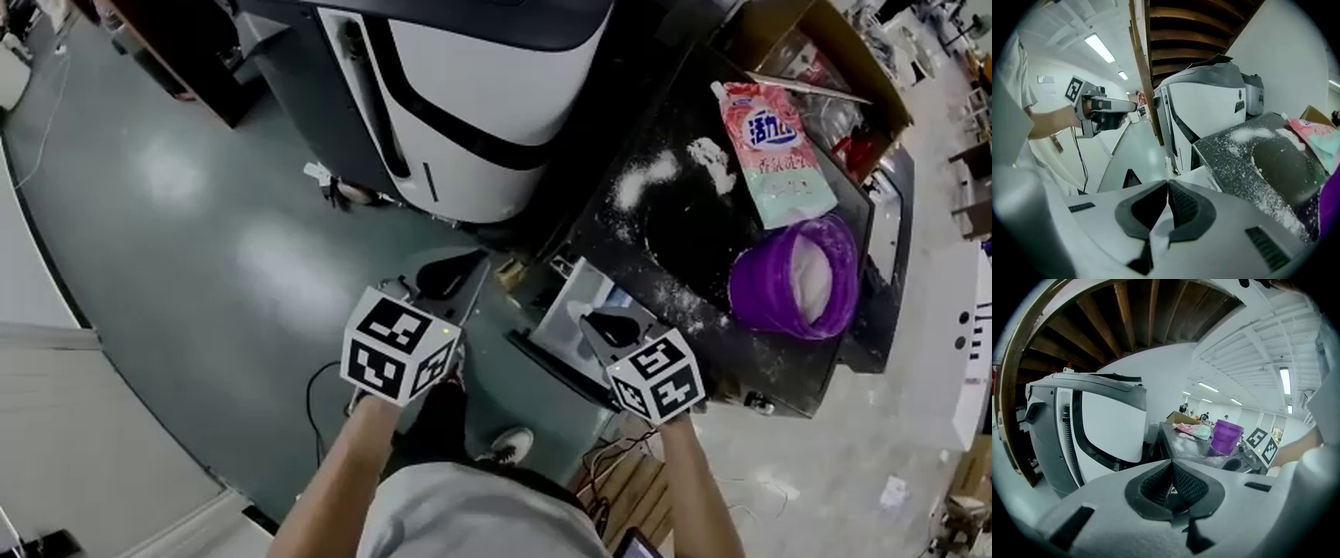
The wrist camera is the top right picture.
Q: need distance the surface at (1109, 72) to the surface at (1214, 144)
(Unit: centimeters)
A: Straight line: 411.5 centimeters.
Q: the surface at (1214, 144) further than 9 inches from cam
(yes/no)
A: No
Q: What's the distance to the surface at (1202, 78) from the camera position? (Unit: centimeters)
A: Its depth is about 27.8 centimeters.
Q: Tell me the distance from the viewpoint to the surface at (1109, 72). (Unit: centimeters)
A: Roughly 226.7 centimeters from the viewpoint.
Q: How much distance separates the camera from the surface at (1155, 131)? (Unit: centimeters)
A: The camera is 157.3 centimeters from the surface at (1155, 131).
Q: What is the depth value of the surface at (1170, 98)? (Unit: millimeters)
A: Estimated at 459 millimeters.
